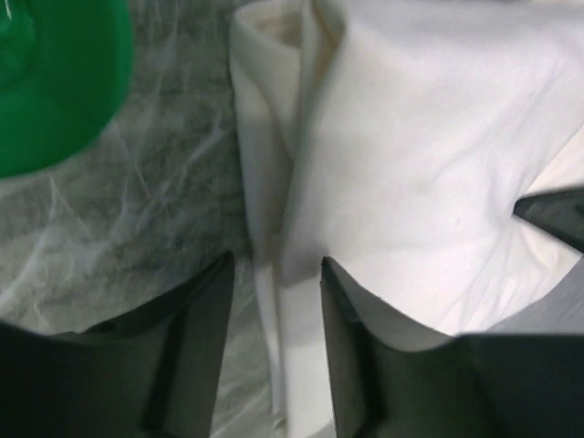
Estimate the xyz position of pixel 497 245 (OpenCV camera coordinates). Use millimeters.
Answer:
(136, 16, 232)

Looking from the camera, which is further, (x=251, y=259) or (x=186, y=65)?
(x=251, y=259)

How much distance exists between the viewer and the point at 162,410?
7.3 cm

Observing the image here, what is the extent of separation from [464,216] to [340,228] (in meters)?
0.079

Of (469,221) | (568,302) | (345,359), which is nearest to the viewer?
(345,359)

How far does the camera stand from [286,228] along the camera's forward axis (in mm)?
144

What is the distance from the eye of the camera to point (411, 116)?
0.433 ft

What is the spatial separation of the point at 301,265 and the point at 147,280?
0.063 metres

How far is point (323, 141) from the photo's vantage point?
12.5cm

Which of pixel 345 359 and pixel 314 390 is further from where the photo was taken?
pixel 314 390

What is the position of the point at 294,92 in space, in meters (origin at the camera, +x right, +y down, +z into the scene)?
(0.001, -0.043, 0.119)

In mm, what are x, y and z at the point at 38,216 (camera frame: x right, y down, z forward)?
(-77, -1, 108)

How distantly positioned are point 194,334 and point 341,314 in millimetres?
40

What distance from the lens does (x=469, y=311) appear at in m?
0.258

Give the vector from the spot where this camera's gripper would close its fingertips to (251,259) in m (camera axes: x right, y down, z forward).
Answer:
(-0.012, -0.001, 0.010)

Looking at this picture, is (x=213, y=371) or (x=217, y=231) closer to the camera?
(x=213, y=371)

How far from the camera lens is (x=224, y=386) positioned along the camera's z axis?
18.7cm

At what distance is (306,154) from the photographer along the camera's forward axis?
0.128 m

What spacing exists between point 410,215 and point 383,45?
8.0cm

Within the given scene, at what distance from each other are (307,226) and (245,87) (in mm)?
57

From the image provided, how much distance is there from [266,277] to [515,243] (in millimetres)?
191

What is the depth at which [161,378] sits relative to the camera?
0.072m

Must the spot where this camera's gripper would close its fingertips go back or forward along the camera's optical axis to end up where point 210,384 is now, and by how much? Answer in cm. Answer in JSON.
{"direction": "back", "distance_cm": 3.6}

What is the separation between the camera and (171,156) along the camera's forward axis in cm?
12.1

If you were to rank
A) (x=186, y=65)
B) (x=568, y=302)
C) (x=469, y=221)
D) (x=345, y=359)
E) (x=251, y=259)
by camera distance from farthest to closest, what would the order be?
1. (x=568, y=302)
2. (x=469, y=221)
3. (x=251, y=259)
4. (x=186, y=65)
5. (x=345, y=359)

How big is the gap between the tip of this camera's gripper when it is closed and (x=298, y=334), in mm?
49

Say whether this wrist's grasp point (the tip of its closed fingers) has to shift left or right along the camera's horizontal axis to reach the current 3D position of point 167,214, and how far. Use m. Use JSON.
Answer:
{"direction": "left", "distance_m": 0.039}
